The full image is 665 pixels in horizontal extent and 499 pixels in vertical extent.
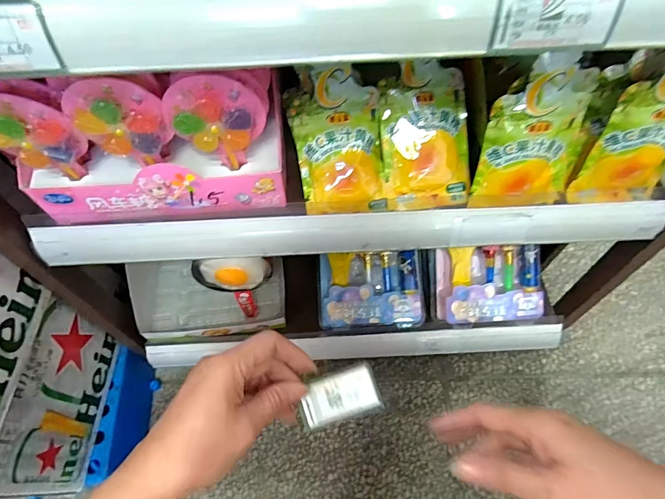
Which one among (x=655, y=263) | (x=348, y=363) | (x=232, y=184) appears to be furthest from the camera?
(x=655, y=263)

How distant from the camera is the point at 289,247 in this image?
389mm

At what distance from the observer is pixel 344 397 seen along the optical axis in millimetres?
319

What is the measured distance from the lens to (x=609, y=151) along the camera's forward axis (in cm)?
33.1

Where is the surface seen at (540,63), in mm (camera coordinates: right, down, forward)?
(149, -133, 285)

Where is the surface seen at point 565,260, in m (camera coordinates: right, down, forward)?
(0.435, 0.020, 0.741)

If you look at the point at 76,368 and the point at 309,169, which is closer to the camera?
the point at 309,169

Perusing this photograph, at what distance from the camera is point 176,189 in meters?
0.332

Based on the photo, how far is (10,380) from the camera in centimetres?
36.6

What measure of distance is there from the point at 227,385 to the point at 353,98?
251 millimetres

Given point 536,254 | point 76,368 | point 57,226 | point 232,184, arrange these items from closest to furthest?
point 232,184 < point 57,226 < point 76,368 < point 536,254

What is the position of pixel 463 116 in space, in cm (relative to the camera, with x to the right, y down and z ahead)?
(11.6, -11.8, 35.3)

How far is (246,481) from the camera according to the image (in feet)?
1.862

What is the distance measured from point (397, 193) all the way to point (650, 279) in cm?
63.8

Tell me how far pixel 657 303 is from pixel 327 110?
0.710 m

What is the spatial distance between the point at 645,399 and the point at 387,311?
448mm

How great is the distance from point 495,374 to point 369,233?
407mm

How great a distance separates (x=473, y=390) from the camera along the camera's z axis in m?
0.626

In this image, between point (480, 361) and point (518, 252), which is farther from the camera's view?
point (480, 361)

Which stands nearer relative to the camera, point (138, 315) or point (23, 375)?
point (23, 375)

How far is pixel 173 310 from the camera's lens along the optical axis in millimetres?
581

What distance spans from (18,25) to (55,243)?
0.230m

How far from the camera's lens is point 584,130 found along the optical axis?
34.0 cm
